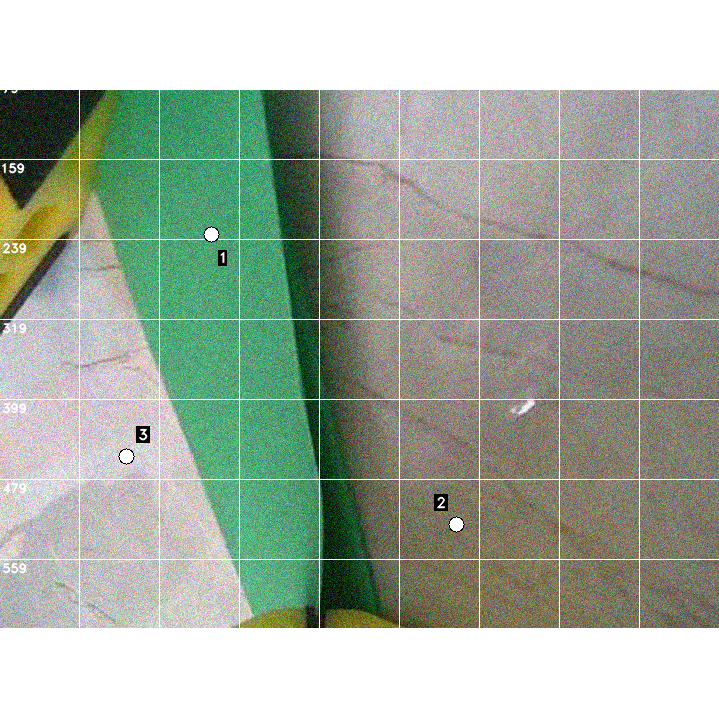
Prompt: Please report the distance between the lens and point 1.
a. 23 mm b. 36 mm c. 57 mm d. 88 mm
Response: d. 88 mm

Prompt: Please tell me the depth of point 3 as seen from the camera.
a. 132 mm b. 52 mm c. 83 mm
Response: a. 132 mm

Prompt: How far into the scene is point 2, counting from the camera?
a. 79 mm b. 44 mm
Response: a. 79 mm

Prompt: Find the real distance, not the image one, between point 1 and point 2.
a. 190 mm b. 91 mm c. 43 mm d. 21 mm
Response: c. 43 mm

